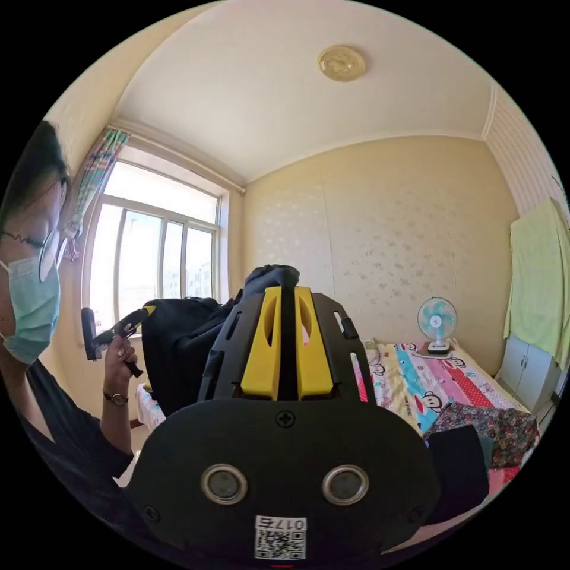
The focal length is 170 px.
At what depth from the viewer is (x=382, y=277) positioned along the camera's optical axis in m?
1.492

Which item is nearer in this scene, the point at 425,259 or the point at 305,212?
the point at 425,259

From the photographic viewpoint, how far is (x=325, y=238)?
181.0 centimetres

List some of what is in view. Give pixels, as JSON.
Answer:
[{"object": "bed", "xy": [415, 368]}]

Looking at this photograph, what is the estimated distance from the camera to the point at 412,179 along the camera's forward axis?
4.019 feet

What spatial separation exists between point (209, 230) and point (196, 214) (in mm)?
311

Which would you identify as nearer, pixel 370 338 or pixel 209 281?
pixel 370 338

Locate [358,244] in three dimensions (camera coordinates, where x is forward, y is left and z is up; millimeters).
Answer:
(1610, -745, 487)

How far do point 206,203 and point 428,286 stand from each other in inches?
119.81

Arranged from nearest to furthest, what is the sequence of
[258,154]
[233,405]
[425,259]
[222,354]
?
[233,405]
[222,354]
[425,259]
[258,154]

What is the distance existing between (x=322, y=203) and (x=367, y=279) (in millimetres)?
1025

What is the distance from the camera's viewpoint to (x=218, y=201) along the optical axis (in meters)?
2.333

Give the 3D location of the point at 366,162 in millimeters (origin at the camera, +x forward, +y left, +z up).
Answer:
(1465, -920, 1498)

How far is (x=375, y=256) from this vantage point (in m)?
1.523

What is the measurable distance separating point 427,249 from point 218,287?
102.43 inches

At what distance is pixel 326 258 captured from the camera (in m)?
1.805

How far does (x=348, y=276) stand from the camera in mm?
1675

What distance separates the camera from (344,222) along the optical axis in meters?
1.683
